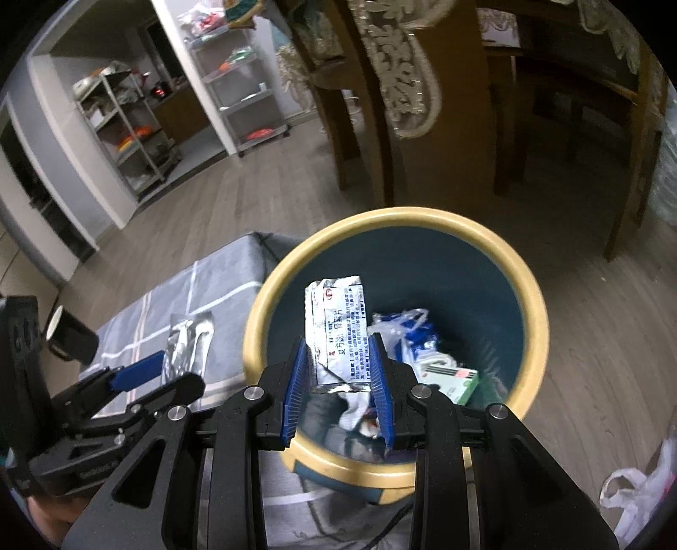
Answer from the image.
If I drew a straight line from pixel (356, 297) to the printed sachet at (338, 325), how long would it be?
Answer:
~0.018 metres
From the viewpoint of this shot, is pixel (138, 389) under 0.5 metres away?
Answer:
Yes.
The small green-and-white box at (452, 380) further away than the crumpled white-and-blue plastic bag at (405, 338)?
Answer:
No.
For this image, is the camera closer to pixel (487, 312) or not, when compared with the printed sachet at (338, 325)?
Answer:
No.
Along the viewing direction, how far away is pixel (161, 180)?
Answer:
The depth is 1.802 metres.
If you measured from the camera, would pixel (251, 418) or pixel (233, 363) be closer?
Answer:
Pixel (251, 418), I think.
